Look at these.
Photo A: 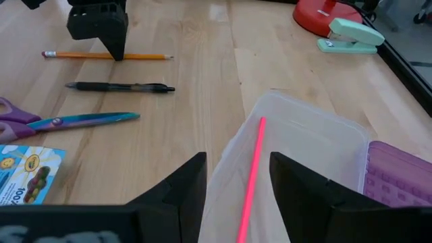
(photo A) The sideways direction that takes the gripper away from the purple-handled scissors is right.
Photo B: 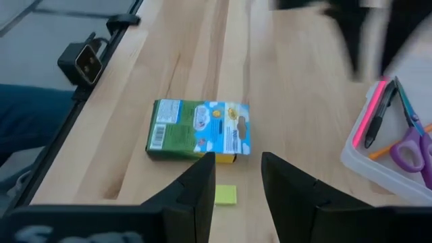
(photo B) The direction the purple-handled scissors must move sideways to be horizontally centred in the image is left.
